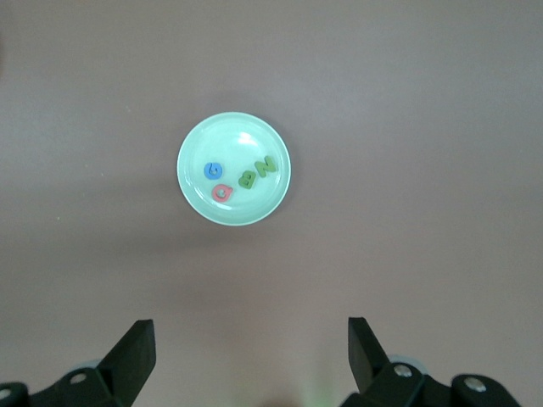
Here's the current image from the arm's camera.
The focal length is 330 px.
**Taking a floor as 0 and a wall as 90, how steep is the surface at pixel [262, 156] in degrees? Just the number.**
5

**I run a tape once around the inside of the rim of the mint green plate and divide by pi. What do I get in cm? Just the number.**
18.7

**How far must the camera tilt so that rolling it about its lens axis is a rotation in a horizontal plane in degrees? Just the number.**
11

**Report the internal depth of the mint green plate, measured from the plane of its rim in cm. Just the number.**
2.1

